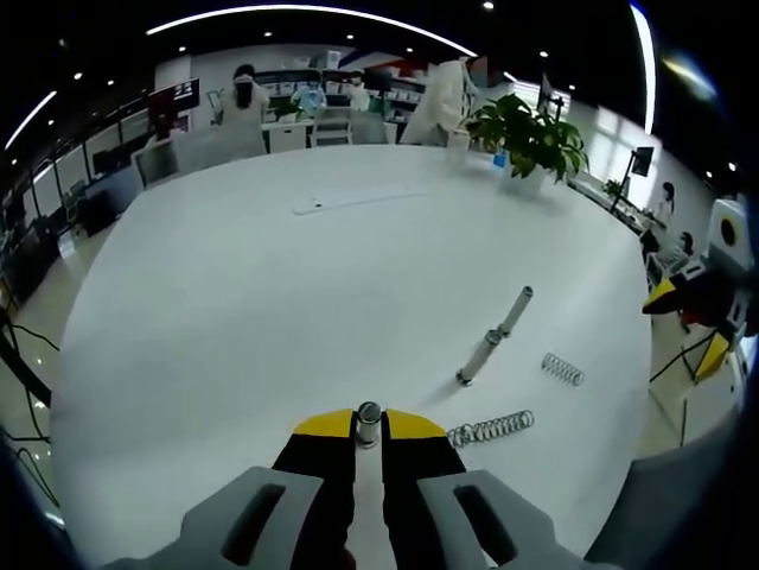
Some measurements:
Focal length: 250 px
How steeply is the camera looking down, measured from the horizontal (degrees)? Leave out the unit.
40

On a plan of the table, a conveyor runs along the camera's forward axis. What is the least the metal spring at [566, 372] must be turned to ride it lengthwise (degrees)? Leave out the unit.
64

